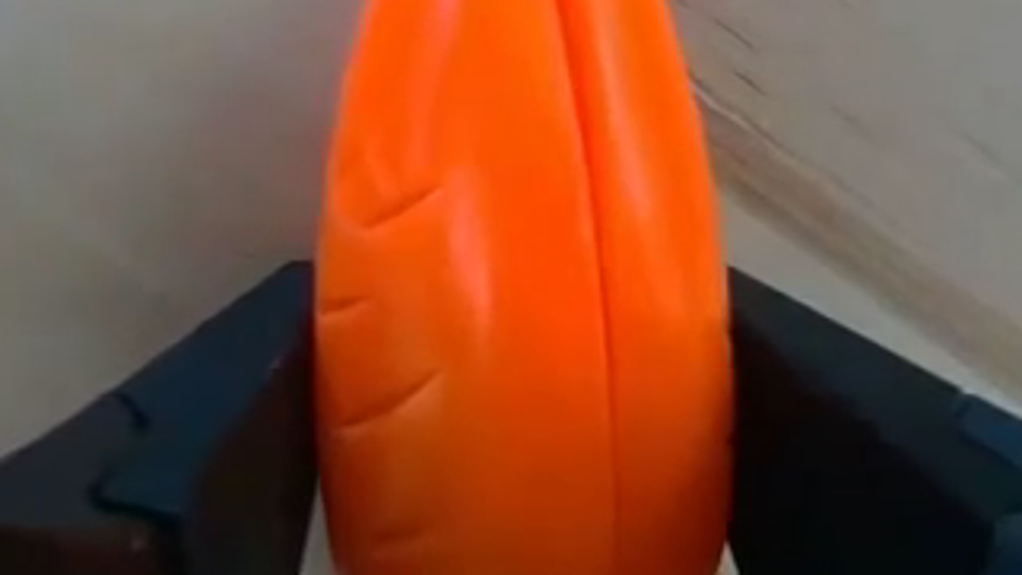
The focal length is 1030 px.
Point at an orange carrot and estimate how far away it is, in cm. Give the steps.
Position in the image: (518, 287)
Edge pixels: (318, 260), (722, 260)
Apparent size = 722 − 318 = 404 px
Actual size ≈ 3.3 cm
Depth = focal length × actual size / apparent size = 1030 × 3.3 / 404 = 8.4 cm
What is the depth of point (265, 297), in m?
0.10
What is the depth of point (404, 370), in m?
0.08
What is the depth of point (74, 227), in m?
0.10
